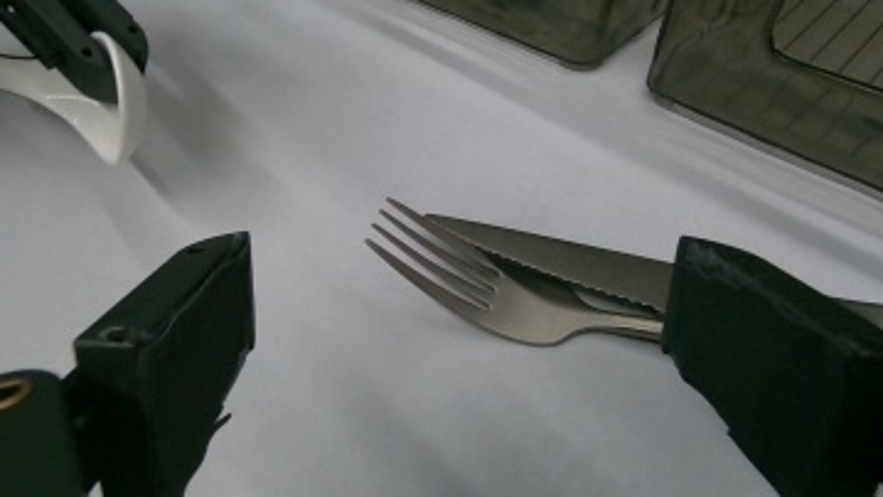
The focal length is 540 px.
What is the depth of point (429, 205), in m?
0.183
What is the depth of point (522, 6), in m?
0.221
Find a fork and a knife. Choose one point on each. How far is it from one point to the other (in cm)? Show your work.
Fork: at (530, 311), depth ≈ 15.0 cm
Knife: at (628, 276), depth ≈ 14.8 cm
Gap across the image ≈ 2.9 cm
Depth gap = 15.0 − 14.8 = 0.2 cm
Straight-line distance = √(gap across the image² + depth gap²) = √(2.9² + 0.2²) = 2.9 cm
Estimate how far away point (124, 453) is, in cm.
6.2
